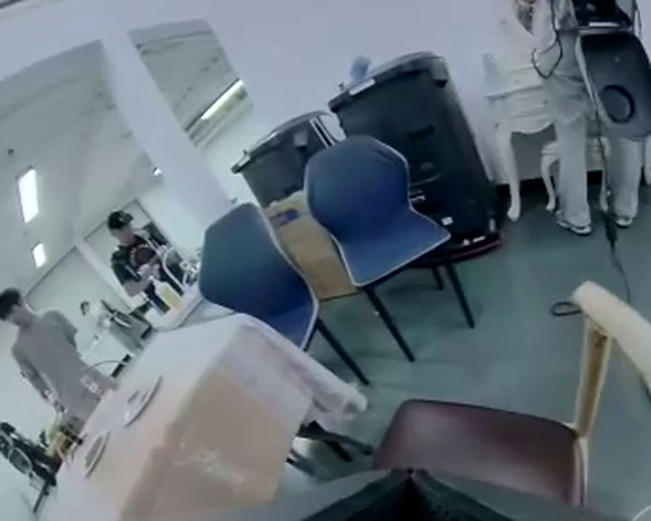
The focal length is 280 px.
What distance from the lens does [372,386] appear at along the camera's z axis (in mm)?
1101

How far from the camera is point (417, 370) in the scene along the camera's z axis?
1.030 m

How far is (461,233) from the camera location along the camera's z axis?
4.660 ft

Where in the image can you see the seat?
(478,436)

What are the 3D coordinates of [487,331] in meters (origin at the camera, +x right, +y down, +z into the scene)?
(0.637, 0.266, 0.982)

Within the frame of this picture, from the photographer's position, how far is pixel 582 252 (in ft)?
3.346

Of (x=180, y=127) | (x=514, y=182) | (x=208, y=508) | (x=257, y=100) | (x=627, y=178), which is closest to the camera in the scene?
(x=208, y=508)

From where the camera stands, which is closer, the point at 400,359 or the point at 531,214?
the point at 400,359

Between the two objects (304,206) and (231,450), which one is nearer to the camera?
(231,450)

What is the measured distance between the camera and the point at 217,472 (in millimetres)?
467

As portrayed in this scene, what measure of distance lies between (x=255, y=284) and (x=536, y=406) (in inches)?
39.92

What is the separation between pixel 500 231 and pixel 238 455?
1.658 m

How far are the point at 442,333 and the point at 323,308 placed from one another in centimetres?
88.7

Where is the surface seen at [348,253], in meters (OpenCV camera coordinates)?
(0.092, -0.029, 1.224)

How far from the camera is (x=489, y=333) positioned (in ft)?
3.190

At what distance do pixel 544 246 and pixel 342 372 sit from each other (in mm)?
1212

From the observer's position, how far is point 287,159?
1796 millimetres

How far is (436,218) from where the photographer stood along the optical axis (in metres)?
1.432
